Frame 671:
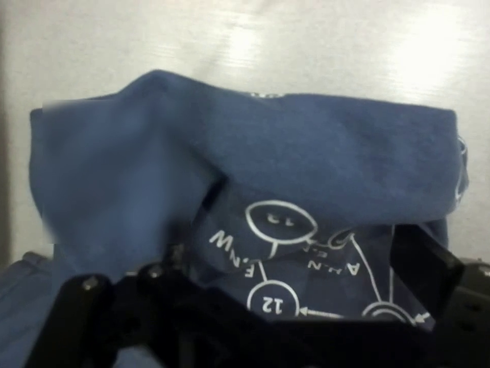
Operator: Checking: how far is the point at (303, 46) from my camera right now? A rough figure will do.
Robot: About 23 centimeters
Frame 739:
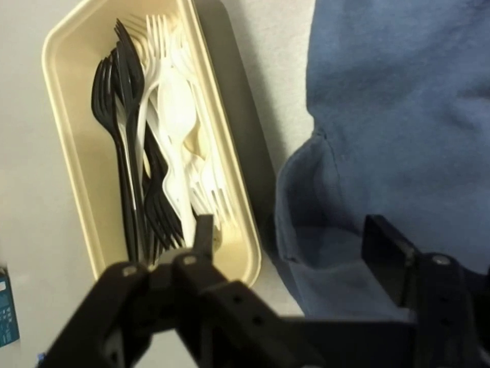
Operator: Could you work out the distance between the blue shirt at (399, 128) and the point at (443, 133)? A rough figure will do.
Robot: About 2 centimeters
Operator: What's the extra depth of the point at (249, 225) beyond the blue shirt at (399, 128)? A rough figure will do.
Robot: About 4 centimeters
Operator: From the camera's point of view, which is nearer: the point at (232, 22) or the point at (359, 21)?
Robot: The point at (359, 21)
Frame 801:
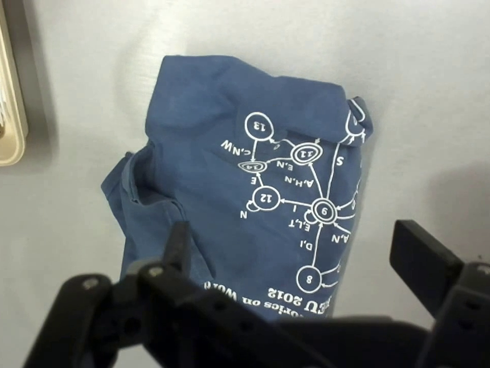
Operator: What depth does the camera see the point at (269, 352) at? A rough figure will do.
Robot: About 8 centimeters
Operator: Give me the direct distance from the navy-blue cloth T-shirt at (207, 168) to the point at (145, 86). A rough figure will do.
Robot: About 11 centimeters
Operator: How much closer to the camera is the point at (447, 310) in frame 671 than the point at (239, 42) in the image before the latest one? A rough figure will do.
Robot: 16 centimeters
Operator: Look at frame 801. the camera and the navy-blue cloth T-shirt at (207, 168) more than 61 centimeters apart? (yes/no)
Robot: No
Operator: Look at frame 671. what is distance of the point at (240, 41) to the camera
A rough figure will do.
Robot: About 24 centimeters
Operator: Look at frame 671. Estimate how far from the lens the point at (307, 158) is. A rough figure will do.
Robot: About 14 centimeters
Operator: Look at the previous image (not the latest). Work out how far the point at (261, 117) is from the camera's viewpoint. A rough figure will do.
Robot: About 25 centimeters
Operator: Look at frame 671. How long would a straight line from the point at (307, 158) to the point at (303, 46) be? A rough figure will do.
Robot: About 12 centimeters
